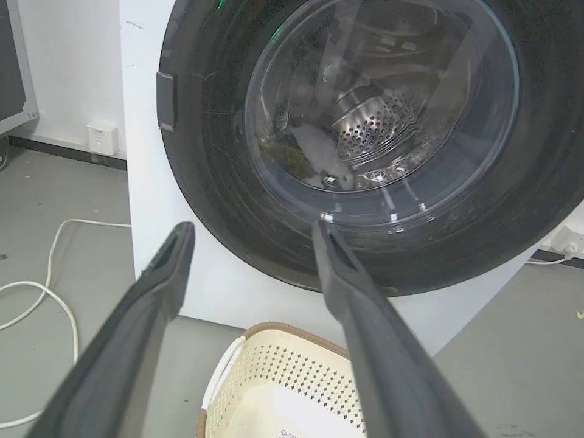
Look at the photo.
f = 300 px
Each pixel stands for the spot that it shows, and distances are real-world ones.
Q: Let me check the distance from the spot at (x=215, y=194) to the spot at (x=71, y=23).
A: 83.5 centimetres
Q: How far is the spot at (x=467, y=275) from where the picture was taken?
A: 42.0 centimetres
Q: What's the camera depth reading for the spot at (x=568, y=204)?
A: 35.7 centimetres
Q: distance camera the spot at (x=550, y=405)
A: 68.8 centimetres
